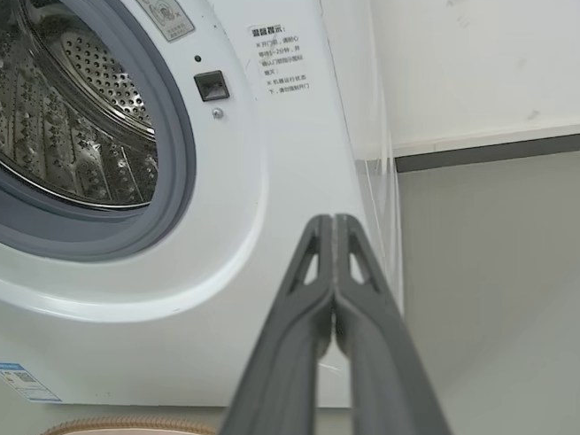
the point at column 104, row 63 distance from viewpoint:
78 centimetres
the point at column 500, row 171 distance from viewpoint:
92 centimetres
the point at column 479, row 162 distance from viewpoint:
96 centimetres
the point at column 268, row 204 distance from viewpoint:
38 centimetres
the point at column 459, row 314 distance from viewpoint:
68 centimetres
